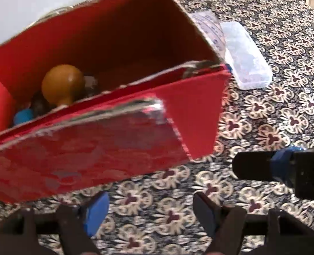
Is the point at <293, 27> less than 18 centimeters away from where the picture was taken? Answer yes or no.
no
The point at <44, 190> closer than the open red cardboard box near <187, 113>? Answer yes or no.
no
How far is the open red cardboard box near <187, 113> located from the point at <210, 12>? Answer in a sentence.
Measured in 3D, the distance from the open red cardboard box near <187, 113> to the point at <210, 12> is 184 millimeters.
